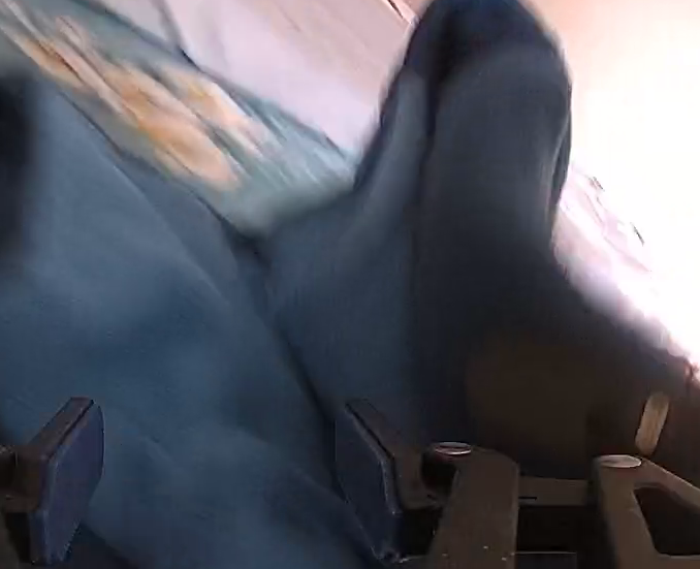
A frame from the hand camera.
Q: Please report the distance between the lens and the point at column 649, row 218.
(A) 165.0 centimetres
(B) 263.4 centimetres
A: B
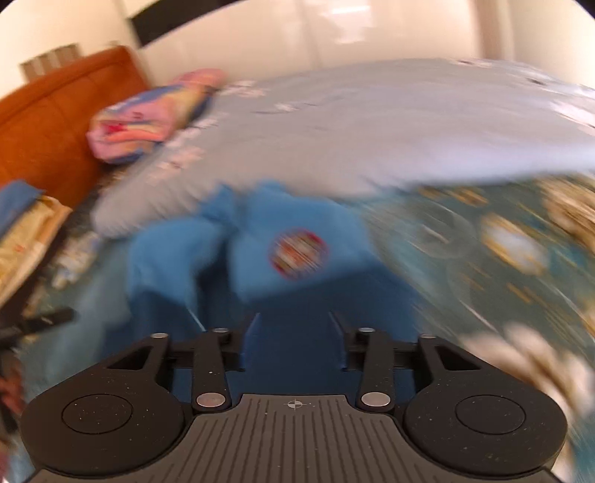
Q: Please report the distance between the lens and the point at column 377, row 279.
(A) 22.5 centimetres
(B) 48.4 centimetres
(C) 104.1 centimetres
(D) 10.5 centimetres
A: A
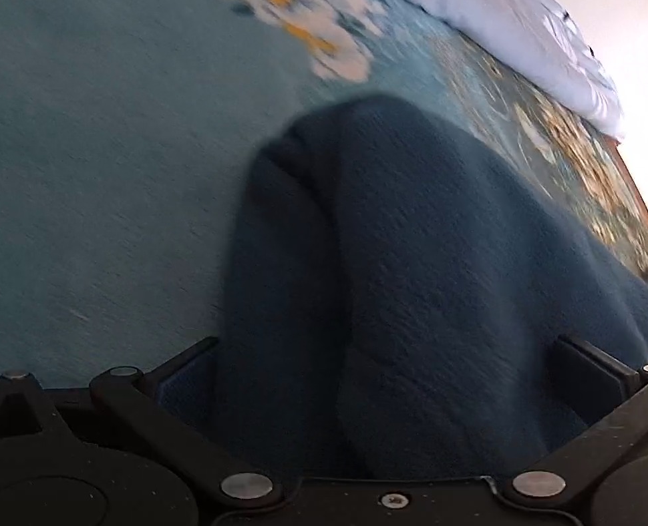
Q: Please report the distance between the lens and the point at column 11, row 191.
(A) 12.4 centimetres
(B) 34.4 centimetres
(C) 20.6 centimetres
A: A
